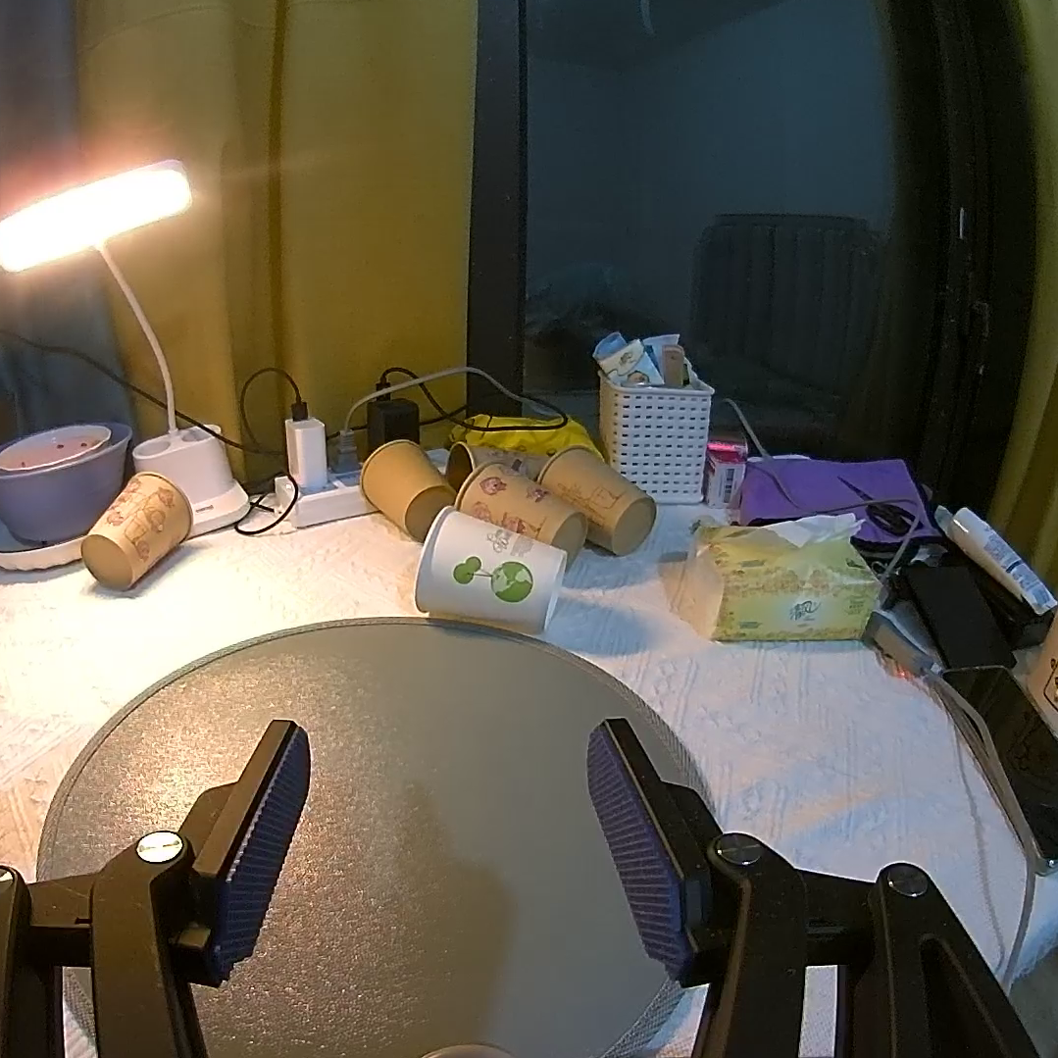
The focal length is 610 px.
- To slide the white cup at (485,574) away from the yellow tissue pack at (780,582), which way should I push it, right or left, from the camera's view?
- Left
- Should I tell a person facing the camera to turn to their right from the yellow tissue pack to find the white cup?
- Yes
